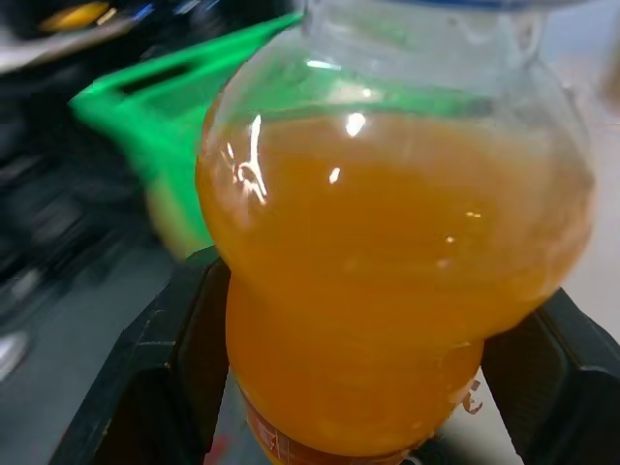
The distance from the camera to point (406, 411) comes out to 2.9 inches.
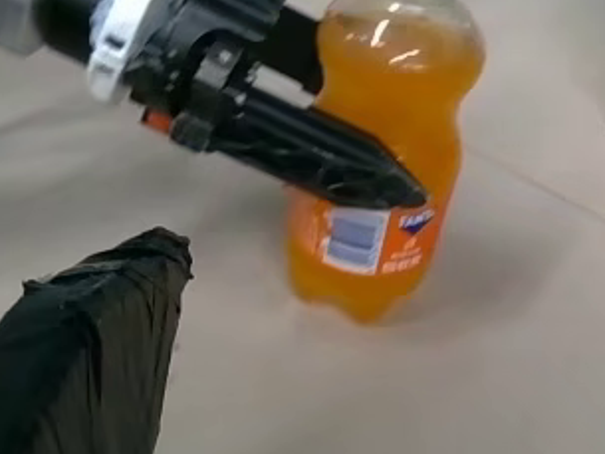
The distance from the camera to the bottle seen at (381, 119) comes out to 9.8 inches.
